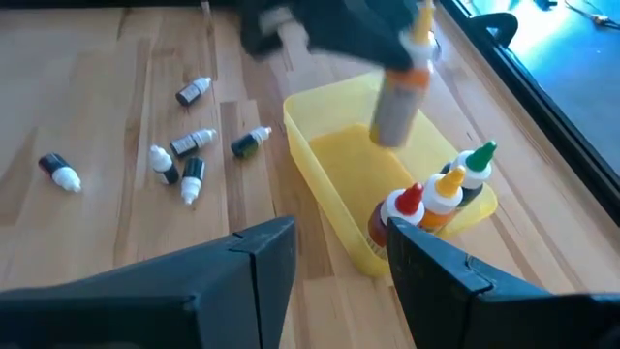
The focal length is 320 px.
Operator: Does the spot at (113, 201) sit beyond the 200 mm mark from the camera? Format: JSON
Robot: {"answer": true}
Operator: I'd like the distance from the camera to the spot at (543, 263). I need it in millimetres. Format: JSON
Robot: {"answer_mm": 306}
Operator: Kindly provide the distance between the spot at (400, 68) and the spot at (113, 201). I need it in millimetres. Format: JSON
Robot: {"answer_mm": 281}
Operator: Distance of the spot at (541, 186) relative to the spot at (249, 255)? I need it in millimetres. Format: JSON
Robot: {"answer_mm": 402}
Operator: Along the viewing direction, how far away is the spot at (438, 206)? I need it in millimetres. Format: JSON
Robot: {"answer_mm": 224}
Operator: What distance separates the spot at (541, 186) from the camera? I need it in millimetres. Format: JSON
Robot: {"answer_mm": 359}
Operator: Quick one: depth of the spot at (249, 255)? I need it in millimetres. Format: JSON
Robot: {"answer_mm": 65}
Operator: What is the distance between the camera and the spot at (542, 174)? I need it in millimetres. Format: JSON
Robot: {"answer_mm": 370}
